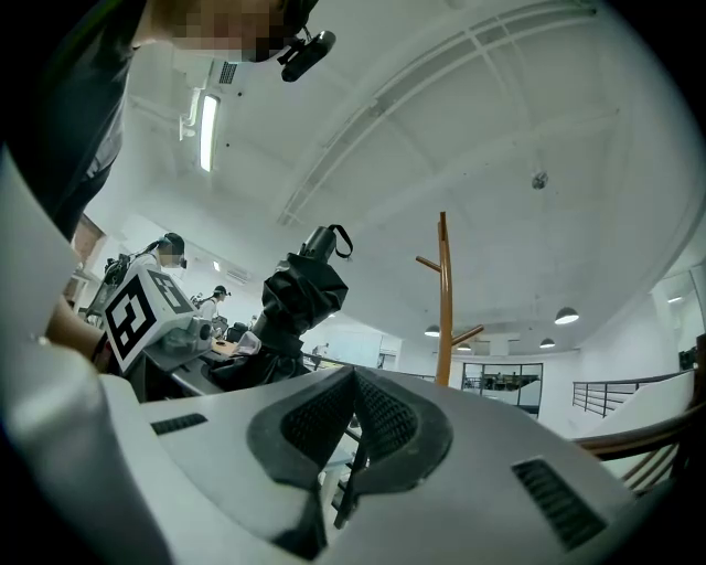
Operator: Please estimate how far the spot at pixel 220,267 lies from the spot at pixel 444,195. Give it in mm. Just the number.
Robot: 8120
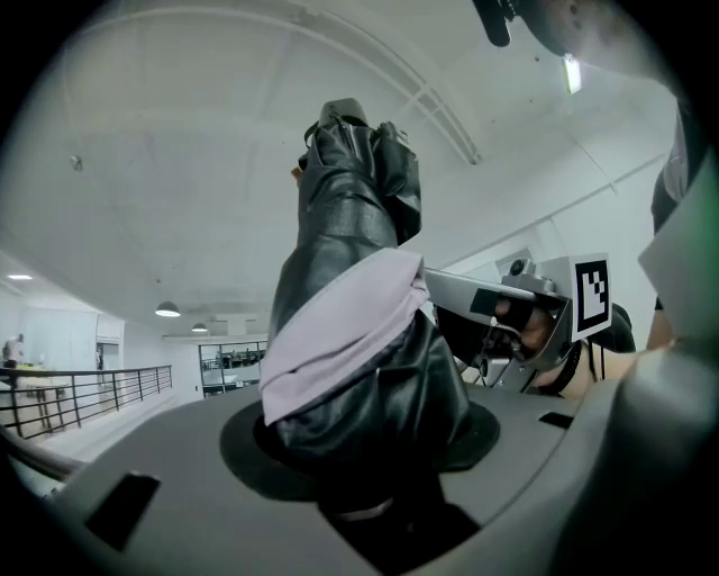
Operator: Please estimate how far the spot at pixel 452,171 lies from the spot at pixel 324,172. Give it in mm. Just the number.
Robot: 3411
